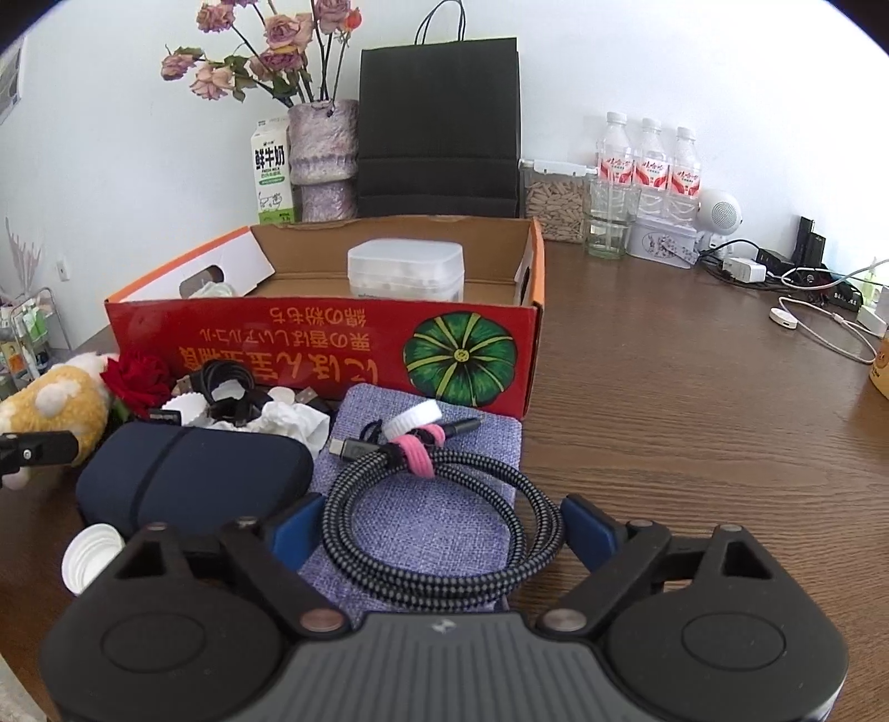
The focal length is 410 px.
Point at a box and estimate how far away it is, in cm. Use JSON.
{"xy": [298, 327], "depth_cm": 21.8}
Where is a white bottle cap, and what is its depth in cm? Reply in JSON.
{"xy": [427, 412], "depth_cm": 19.7}
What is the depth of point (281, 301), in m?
0.208
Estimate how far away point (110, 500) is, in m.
0.144
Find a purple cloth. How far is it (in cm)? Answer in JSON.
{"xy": [418, 525], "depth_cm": 16.7}
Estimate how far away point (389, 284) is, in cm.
22.3
